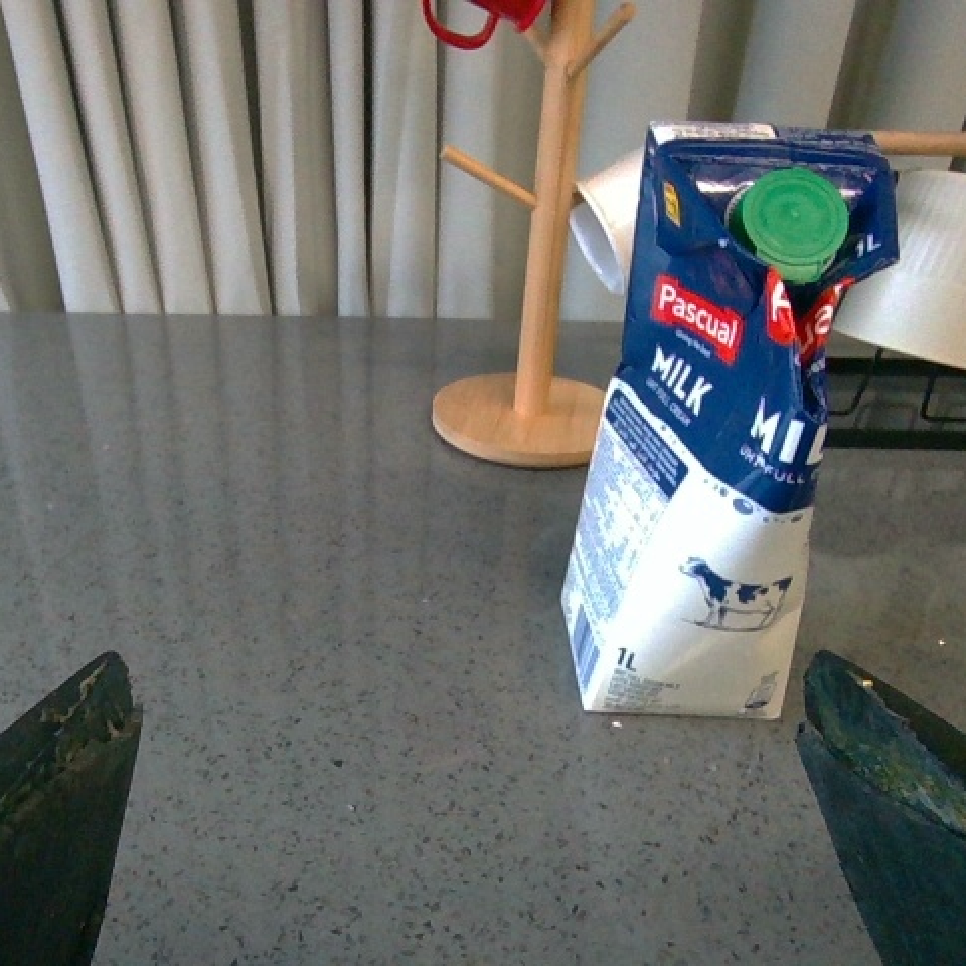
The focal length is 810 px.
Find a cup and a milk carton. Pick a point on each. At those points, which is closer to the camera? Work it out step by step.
Cup: pixel (934, 310), depth ~ 44.3 cm
Milk carton: pixel (685, 588), depth ~ 25.6 cm
Comparison: 25.6 < 44.3
Answer: milk carton
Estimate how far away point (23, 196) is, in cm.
70.3
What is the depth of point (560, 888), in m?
0.242
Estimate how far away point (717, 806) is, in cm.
27.0
